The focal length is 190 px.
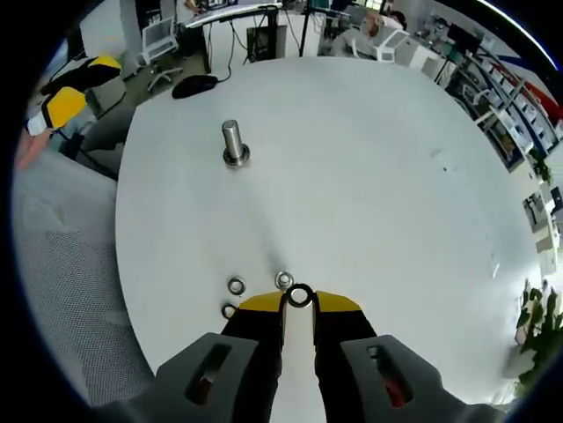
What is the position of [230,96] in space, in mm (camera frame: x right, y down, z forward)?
(-129, -230, 312)

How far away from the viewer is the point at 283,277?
188 millimetres

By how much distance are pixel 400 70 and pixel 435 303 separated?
81.1 cm

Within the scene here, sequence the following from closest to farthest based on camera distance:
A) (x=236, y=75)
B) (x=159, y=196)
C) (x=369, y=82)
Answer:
(x=159, y=196), (x=236, y=75), (x=369, y=82)

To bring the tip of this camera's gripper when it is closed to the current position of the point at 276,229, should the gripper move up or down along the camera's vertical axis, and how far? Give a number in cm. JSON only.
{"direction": "up", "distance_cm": 3.3}

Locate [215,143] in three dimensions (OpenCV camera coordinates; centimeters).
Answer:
(-12.3, -10.3, 25.7)

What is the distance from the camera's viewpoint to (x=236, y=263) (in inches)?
7.54

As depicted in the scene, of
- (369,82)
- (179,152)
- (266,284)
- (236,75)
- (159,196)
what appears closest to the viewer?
(266,284)

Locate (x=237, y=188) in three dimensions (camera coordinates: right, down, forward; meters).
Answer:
(-0.073, -0.028, 0.228)

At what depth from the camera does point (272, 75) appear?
1.174 feet

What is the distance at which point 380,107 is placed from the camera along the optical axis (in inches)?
13.37

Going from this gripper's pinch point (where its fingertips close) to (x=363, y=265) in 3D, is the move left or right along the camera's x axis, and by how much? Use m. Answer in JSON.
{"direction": "right", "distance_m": 0.070}

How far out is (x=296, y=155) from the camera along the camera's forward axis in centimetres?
25.6

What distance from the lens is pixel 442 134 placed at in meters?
0.342

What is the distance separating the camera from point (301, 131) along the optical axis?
0.909 feet

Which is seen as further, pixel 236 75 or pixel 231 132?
pixel 236 75

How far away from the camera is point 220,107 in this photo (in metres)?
0.295

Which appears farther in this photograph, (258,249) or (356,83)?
(356,83)

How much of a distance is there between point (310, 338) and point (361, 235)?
0.440 ft

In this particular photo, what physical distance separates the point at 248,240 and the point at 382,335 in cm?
19.7

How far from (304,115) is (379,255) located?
25.3 cm

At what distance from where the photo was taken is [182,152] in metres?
0.247

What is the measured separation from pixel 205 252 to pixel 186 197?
8.0 cm

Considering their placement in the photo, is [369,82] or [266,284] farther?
[369,82]

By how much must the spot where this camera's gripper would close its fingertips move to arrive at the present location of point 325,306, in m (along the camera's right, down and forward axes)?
(0.005, -0.005, -0.039)

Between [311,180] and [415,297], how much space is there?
0.212 metres

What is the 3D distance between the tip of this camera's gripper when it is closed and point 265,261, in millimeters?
80
